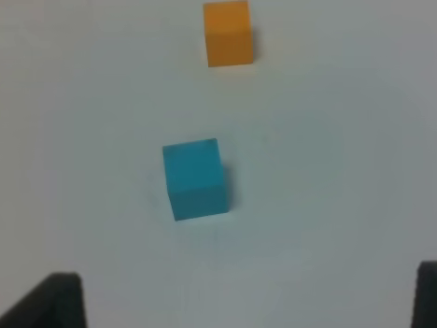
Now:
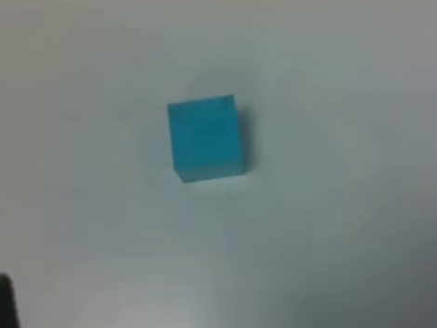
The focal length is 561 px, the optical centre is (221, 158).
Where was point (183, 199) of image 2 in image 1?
[176, 233]
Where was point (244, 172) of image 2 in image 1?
[227, 210]
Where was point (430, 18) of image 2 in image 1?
[367, 100]
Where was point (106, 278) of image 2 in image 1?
[107, 299]
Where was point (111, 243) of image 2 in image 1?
[112, 271]
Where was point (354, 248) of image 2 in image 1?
[324, 261]
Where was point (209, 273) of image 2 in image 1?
[199, 289]
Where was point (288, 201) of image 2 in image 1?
[265, 229]
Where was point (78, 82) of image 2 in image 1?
[91, 156]
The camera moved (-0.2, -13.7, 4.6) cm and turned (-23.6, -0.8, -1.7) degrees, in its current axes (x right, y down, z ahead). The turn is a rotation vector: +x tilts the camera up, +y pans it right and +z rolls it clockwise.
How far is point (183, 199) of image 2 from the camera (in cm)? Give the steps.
In image 1: (176, 233)
Lens distortion: small
Without the rotation = (176, 233) rotated by (23.6, 0.8, 1.7) degrees = (184, -4)
Parallax in y = -4 − 199 = -203 px
Pixels from centre = -4 − 158 = -162 px
Depth = (focal length × move down − pixels from centre × move ahead) ÷ parallax = (561 × (-13.7) − (-162) × 4.6) ÷ (-203) = (-7685.7 − (-745.2)) ÷ (-203) = -6940.5 ÷ (-203) = 34.2 cm
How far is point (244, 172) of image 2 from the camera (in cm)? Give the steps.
In image 1: (227, 210)
Lens distortion: small
Without the rotation = (227, 210) rotated by (23.6, 0.8, 1.7) degrees = (237, -27)
Parallax in y = -27 − 172 = -199 px
Pixels from centre = -27 − 158 = -185 px
Depth = (focal length × move down − pixels from centre × move ahead) ÷ parallax = (561 × (-13.7) − (-185) × 4.6) ÷ (-199) = (-7685.7 − (-851)) ÷ (-199) = -6834.7 ÷ (-199) = 34.3 cm
